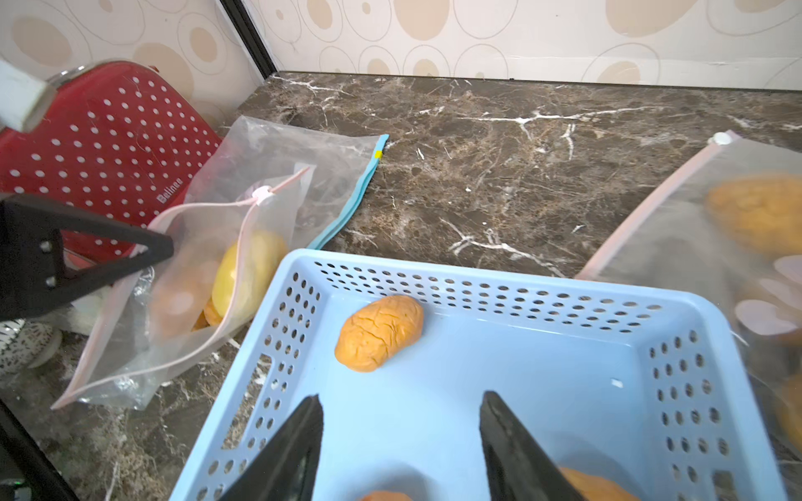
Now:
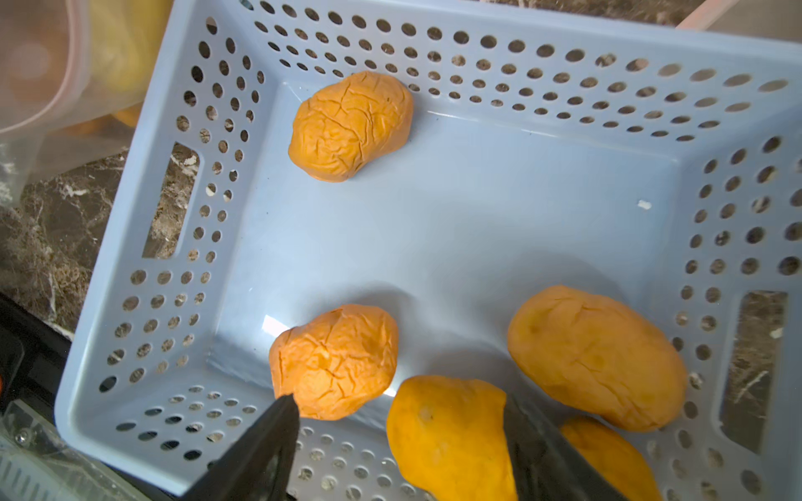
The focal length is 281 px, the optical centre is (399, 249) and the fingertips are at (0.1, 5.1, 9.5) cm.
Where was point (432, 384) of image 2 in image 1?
out of view
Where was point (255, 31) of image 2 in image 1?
[320, 274]
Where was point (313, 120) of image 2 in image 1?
[355, 332]
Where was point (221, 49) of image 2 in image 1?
[298, 287]
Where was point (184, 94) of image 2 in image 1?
[273, 320]
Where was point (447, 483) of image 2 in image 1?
out of view
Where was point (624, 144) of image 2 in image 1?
[584, 334]
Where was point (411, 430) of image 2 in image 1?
out of view
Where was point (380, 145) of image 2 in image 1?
[401, 345]
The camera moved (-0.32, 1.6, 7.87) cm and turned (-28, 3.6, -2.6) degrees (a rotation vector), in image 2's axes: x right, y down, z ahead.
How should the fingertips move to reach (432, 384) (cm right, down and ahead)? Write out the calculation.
In image 1: out of view, so can't triangulate
Depth by eye ≈ 16.2 cm
Right of the camera ≈ 1.9 cm
Down from the camera ≈ 7.3 cm
Offset = (right, down, depth) - fingertips = (1.9, 7.3, 16.2) - (0.1, 5.1, 9.5) = (1.8, 2.2, 6.7) cm
Between the fingers? no
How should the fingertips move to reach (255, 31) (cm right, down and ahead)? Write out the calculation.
In image 1: (320, 274)
Lens distortion: small, but non-square pixels can throw off triangulation
Depth by eye ≈ 18.1 cm
Right of the camera ≈ -9.3 cm
Down from the camera ≈ -13.1 cm
Offset = (right, down, depth) - fingertips = (-9.3, -13.1, 18.1) - (0.1, 5.1, 9.5) = (-9.4, -18.2, 8.6) cm
Between the fingers? no
